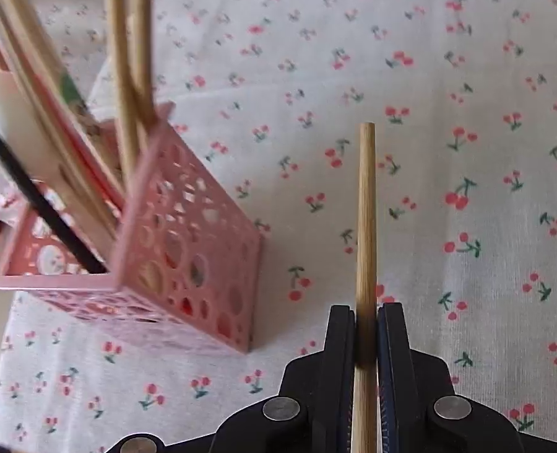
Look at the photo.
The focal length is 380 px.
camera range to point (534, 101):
0.22 m
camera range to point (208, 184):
0.20 m
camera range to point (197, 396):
0.22 m
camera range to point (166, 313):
0.17 m
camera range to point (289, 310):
0.22 m
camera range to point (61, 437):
0.23 m
